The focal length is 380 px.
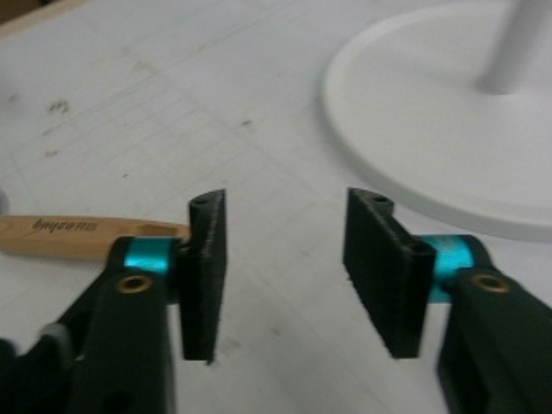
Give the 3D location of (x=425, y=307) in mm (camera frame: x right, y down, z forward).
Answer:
(30, 20, 77)

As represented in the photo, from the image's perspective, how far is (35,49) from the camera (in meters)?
0.346

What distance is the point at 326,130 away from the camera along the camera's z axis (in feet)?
0.785

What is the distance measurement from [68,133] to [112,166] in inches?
2.29

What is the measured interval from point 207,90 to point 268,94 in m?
0.047

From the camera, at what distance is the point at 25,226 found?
0.182 m

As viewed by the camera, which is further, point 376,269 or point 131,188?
point 131,188

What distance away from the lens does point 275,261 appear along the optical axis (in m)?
0.183

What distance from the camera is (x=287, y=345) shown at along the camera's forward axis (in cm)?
15.7

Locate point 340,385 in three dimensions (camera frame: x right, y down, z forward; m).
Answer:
(0.025, 0.069, 0.147)

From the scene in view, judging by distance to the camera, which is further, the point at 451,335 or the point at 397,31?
the point at 397,31

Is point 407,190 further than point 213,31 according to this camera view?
No

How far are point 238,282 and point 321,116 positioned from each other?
0.127 meters

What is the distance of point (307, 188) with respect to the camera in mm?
210

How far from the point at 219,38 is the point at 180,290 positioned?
300 mm

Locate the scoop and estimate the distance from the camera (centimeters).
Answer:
[73,235], 17.3 centimeters

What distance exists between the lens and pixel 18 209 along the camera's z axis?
21.7 cm

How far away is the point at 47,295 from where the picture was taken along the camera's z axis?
0.586 feet
